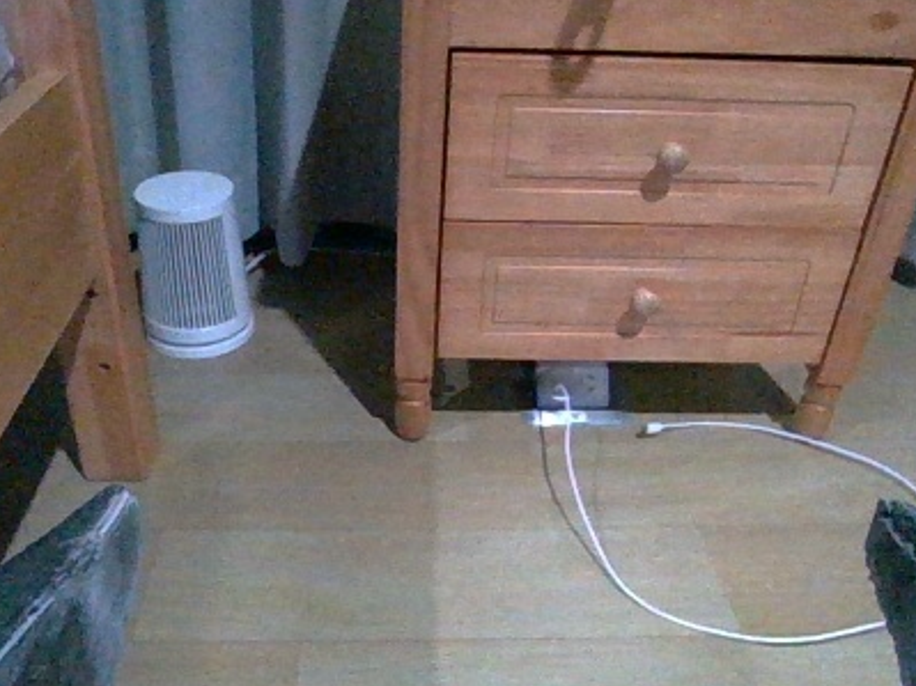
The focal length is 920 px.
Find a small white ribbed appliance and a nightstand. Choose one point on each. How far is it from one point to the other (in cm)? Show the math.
Small white ribbed appliance: pixel (196, 287), depth ≈ 100.2 cm
Nightstand: pixel (676, 125), depth ≈ 76.6 cm
Offset across the image ≈ 47.6 cm
Depth offset = 100.2 - 76.6 = 23.6 cm
Distance = √(offset across the image² + depth offset²) = √(47.6² + 23.6²) = 53.1 cm
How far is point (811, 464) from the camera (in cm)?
93.7
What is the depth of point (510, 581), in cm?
80.2
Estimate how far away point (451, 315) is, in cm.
86.2
